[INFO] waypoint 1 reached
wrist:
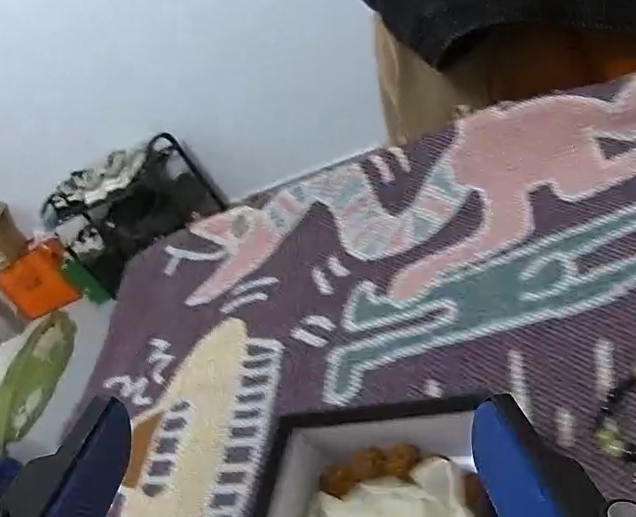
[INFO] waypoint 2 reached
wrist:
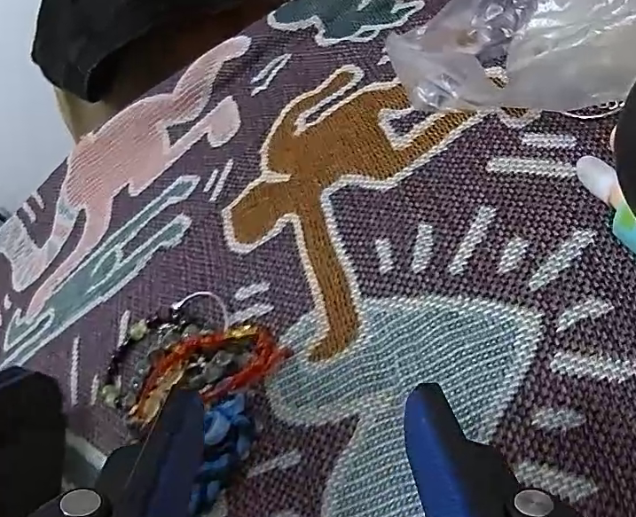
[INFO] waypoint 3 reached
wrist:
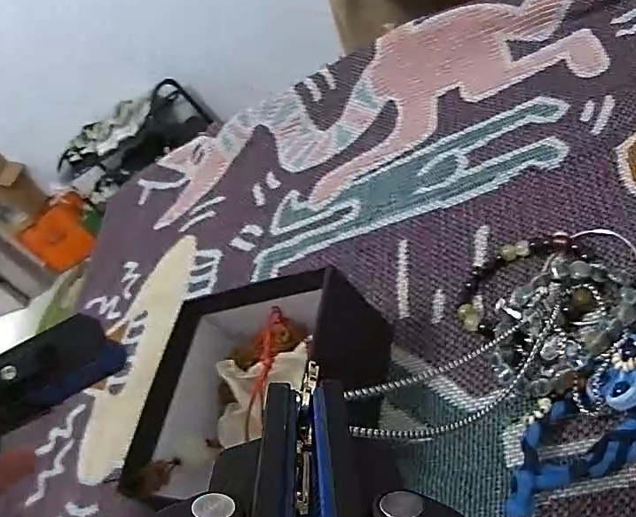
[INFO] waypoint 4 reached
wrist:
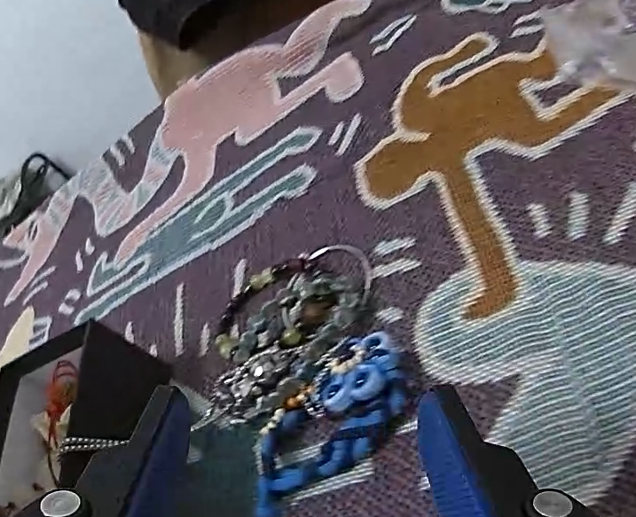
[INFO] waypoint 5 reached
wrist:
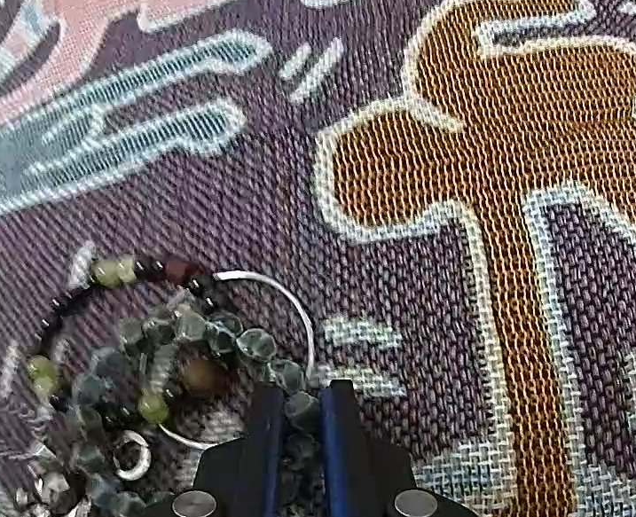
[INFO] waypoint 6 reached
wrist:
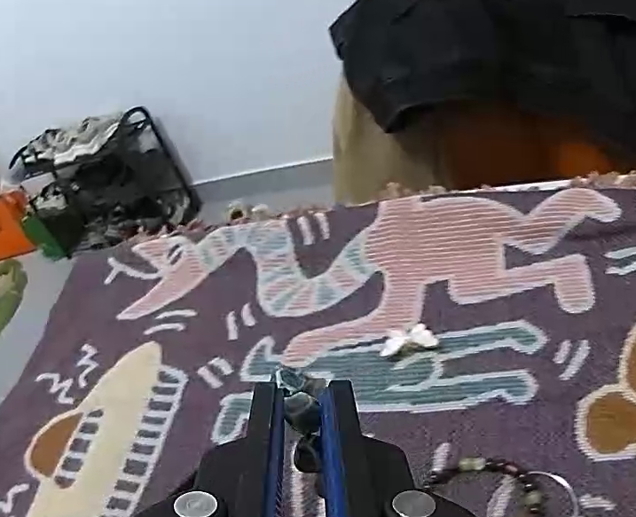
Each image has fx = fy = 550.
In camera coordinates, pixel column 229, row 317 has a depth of 46.6 cm.
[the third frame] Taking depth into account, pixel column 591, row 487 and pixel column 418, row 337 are 11.8 cm apart.
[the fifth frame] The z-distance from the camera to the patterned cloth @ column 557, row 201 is 14.1 cm.
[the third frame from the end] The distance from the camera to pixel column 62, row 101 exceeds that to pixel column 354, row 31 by 131.6 cm.
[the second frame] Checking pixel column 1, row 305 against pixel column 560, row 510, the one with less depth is pixel column 560, row 510.
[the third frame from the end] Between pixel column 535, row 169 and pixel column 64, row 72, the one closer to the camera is pixel column 535, row 169.
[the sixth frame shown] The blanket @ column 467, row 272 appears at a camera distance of 41.6 cm.
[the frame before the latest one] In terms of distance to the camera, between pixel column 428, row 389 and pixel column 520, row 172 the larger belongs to pixel column 520, row 172.
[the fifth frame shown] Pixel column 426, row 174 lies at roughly 15.7 cm from the camera.
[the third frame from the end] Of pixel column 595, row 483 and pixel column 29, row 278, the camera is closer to pixel column 595, row 483.
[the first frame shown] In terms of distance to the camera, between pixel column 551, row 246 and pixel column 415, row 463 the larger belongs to pixel column 551, row 246.
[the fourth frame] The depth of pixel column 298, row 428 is 23.1 cm.
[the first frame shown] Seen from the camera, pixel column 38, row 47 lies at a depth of 168.4 cm.
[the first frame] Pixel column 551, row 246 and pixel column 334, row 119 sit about 156.0 cm from each other.
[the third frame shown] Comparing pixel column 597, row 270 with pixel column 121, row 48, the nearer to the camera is pixel column 597, row 270.
